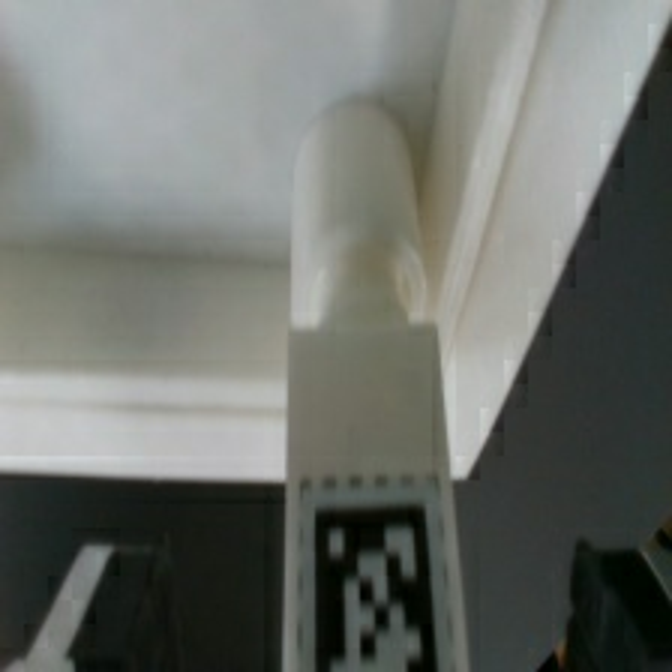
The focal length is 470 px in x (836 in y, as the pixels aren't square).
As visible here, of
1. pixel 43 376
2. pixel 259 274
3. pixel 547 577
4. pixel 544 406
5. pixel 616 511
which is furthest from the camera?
pixel 547 577

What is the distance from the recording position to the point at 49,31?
0.107 meters

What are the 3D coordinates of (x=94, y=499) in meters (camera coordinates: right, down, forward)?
(-0.105, 0.040, 0.202)

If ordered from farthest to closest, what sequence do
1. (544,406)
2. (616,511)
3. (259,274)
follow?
1. (616,511)
2. (544,406)
3. (259,274)

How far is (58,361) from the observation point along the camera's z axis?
0.404 ft

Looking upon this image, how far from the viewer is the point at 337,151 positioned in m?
0.115

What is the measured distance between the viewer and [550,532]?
9.81 inches

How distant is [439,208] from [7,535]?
0.206 metres

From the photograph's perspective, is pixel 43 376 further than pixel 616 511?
No

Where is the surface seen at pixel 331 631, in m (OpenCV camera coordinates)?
(-0.002, 0.029, 0.082)

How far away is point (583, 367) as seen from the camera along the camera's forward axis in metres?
0.185

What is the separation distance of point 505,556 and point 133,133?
0.723 feet

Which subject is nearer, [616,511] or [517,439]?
[517,439]

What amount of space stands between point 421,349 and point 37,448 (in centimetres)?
11.4

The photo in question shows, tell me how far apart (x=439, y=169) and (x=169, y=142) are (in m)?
0.069

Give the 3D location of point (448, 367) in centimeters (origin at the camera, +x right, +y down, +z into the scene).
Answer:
(3.0, 0.6, 13.1)

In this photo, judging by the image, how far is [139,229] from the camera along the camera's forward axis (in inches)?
5.32

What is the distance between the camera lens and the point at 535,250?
0.111 m

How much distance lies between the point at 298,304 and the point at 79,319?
0.064 metres

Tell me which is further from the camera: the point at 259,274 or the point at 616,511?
the point at 616,511

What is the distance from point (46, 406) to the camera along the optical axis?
0.129 metres

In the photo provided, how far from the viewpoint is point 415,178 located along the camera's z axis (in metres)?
0.133

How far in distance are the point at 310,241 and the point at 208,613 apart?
0.641 ft
